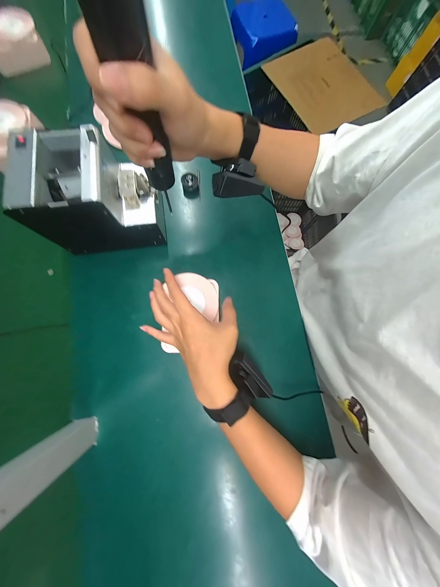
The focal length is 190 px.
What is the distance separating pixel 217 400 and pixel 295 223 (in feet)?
3.835

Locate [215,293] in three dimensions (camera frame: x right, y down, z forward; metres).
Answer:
(-0.007, 0.001, 0.334)

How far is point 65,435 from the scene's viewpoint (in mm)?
282

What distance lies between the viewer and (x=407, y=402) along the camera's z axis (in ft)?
0.569

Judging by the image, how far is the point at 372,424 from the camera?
0.678 feet

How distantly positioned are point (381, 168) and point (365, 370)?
231 mm

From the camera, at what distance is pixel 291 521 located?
0.792 feet

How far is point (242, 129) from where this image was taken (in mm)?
225

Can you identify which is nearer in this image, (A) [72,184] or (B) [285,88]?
(A) [72,184]

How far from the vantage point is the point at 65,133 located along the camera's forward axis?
0.277 metres

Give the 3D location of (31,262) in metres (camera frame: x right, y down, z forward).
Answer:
(-0.374, -0.061, 0.377)

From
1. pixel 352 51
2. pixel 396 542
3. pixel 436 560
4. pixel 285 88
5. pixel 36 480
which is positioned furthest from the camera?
pixel 352 51

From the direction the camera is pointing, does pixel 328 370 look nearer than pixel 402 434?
No

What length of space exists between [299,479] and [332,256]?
13.10 inches

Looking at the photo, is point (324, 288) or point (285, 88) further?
point (285, 88)

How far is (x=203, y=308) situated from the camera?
0.321 metres

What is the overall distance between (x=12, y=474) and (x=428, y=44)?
7.283 feet

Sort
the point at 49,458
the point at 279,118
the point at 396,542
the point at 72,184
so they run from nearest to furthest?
the point at 396,542 → the point at 49,458 → the point at 72,184 → the point at 279,118

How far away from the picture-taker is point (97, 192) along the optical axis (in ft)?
0.847

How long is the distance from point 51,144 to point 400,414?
54.8cm

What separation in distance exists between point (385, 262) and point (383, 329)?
0.070 metres

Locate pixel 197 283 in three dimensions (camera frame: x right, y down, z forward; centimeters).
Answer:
(-3.9, -1.8, 33.3)

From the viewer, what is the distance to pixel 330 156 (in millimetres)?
260
